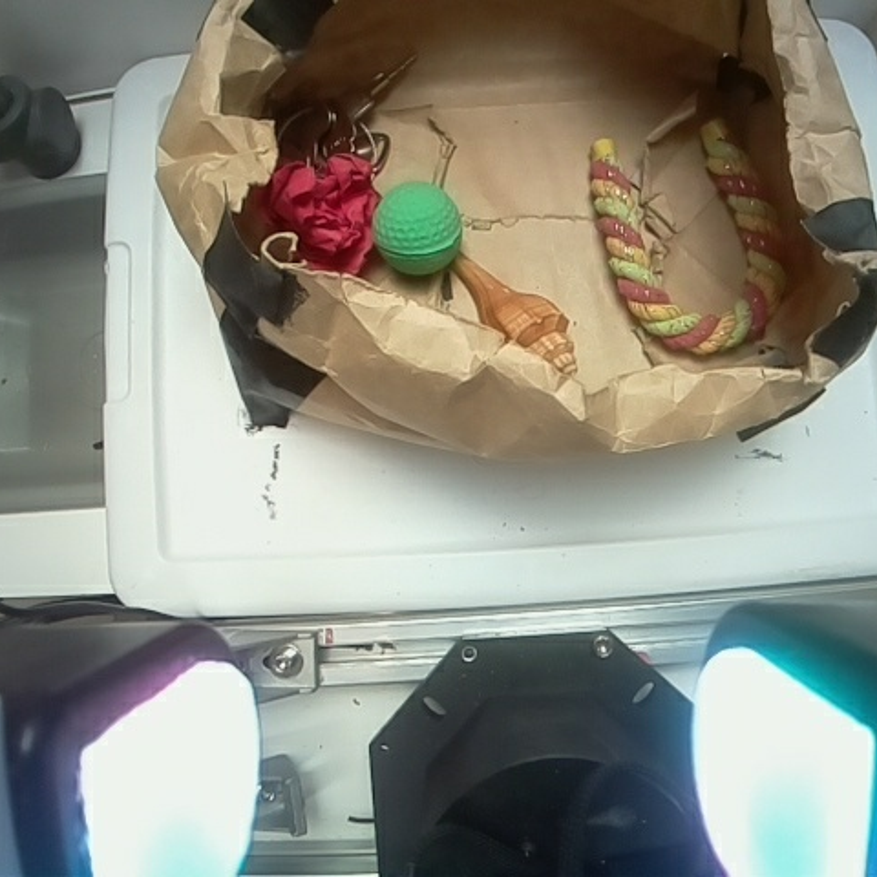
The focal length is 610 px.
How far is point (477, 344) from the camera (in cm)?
18.1
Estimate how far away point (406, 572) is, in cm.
28.8
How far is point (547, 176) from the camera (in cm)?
30.5
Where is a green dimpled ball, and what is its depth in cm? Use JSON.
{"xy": [417, 218], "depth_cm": 26.1}
